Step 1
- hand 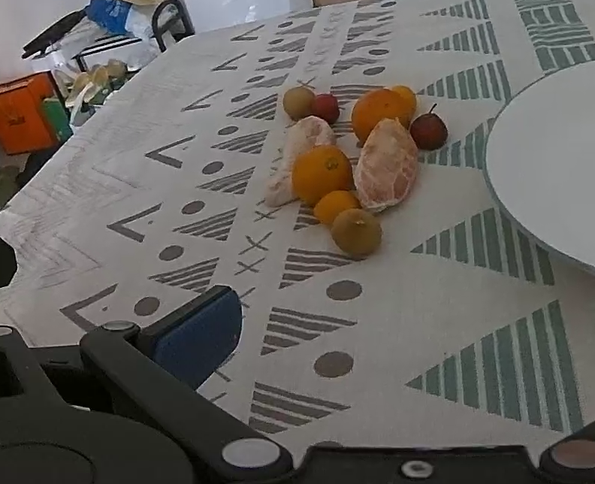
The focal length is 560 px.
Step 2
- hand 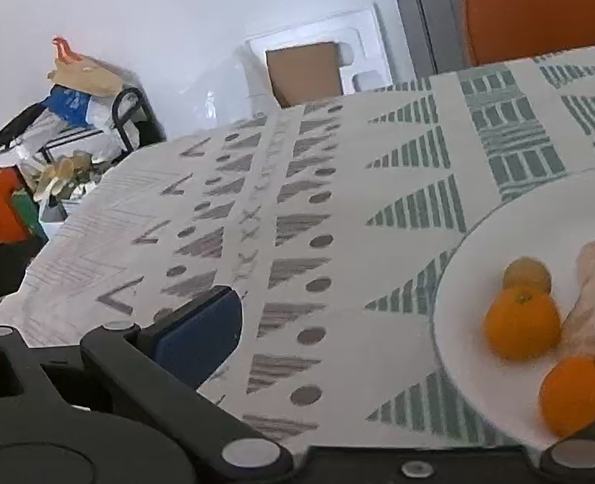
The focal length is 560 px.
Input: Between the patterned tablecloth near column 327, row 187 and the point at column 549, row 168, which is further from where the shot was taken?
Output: The patterned tablecloth near column 327, row 187
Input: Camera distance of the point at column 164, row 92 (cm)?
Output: 202.6 centimetres
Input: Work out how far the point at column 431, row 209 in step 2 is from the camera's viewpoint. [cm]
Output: 40.4 centimetres
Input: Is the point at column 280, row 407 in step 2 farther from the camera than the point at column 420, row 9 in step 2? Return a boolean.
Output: False
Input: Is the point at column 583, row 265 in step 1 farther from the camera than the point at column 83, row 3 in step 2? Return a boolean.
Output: False
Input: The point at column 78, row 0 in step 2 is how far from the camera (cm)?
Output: 185.7 centimetres
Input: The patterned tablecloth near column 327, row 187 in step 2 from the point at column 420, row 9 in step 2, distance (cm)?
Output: 141.7 centimetres
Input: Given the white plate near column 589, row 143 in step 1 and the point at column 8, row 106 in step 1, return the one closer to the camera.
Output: The white plate near column 589, row 143 in step 1
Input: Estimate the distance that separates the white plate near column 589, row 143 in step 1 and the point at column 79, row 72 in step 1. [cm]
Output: 228.2 centimetres
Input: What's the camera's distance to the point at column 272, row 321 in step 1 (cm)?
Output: 30.0 centimetres
